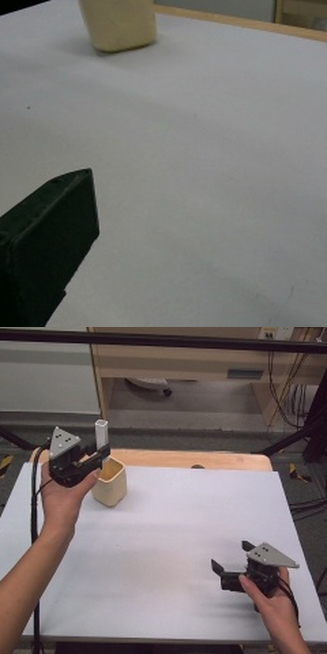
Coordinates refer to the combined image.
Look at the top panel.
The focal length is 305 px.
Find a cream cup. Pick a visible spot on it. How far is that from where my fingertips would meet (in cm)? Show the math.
Where the fingertips would meet: pixel (234, 176), depth ≈ 11.2 cm
Cream cup: pixel (118, 18), depth ≈ 34.8 cm
Ahead = object depth - fingertip depth = 34.8 - 11.2 = 23.6 cm
Right of the fingertips ≈ -11.5 cm
Down from the fingertips ≈ -16.8 cm
Straight-line distance = √(ahead² + right² + down²) = √(23.6² + (-11.5)² + (-16.8)²) = 31.2 cm
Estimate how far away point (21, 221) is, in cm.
6.5
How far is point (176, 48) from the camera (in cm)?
38.1
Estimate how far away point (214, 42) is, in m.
0.388
